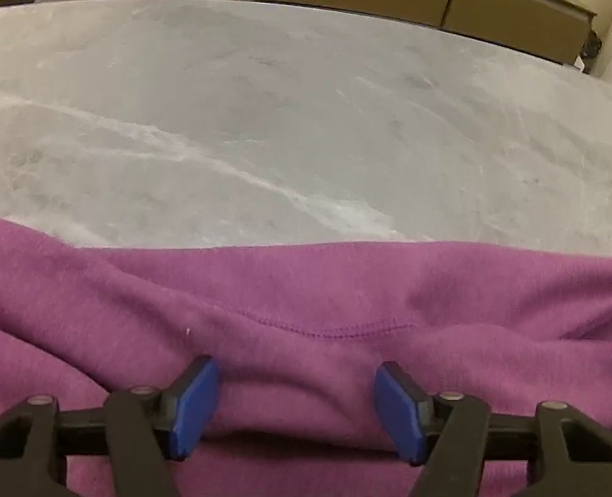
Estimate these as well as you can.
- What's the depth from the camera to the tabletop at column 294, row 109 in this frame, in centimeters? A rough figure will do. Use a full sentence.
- As far as I can tell, the tabletop at column 294, row 109 is 33 cm from the camera.
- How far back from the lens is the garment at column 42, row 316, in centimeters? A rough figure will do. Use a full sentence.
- The depth at the garment at column 42, row 316 is 15 cm.
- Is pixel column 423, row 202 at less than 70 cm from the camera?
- yes
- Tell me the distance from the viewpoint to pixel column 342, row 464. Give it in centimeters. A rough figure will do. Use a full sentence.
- From where the picture was taken, pixel column 342, row 464 is about 15 cm away.
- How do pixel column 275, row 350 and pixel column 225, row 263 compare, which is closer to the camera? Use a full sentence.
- Of pixel column 275, row 350 and pixel column 225, row 263, the shallower in depth is pixel column 275, row 350.
